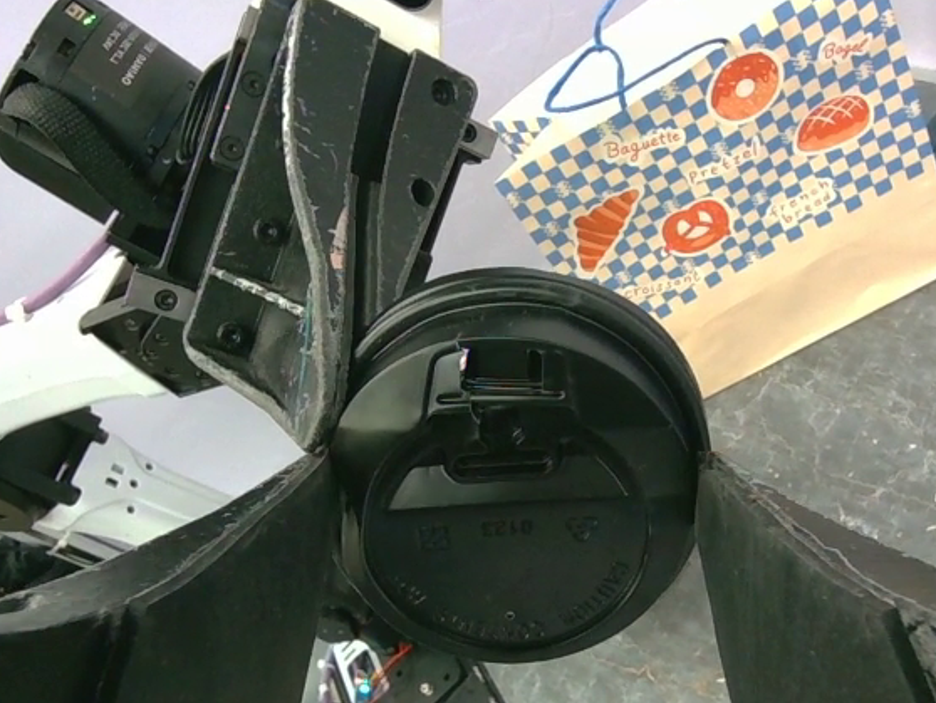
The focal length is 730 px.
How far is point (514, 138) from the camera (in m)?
0.527
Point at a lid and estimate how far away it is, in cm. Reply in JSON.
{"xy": [519, 485], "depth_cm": 14.5}
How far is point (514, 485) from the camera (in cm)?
14.5
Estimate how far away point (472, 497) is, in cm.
14.6
